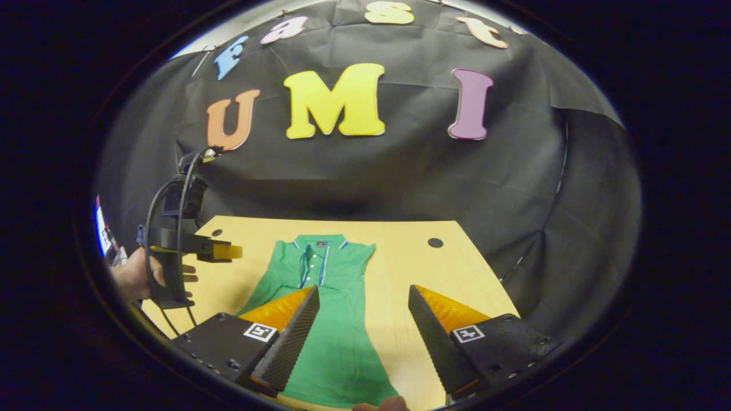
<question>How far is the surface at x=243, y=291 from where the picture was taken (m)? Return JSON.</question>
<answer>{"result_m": 0.342}</answer>
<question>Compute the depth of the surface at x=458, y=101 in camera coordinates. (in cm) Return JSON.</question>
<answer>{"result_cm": 42.3}</answer>
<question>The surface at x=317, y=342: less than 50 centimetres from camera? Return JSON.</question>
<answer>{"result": true}</answer>
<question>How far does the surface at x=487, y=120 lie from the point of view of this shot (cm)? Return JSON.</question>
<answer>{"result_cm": 43.6}</answer>
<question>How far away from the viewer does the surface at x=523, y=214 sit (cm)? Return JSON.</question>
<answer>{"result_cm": 57.1}</answer>
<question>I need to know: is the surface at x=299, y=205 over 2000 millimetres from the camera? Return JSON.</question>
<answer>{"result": false}</answer>
